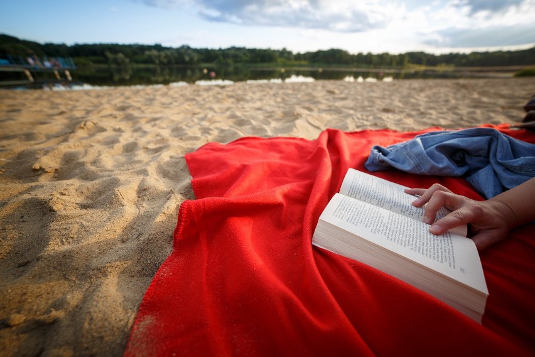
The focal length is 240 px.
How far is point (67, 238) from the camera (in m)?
0.29
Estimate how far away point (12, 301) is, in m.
0.23
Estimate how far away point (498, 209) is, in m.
0.27
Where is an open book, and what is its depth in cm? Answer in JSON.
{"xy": [402, 241], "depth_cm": 24.6}
